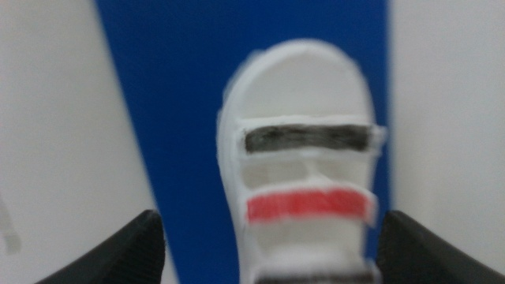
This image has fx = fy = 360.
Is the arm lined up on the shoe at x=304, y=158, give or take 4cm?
yep
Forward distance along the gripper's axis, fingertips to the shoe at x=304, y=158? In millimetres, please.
38mm
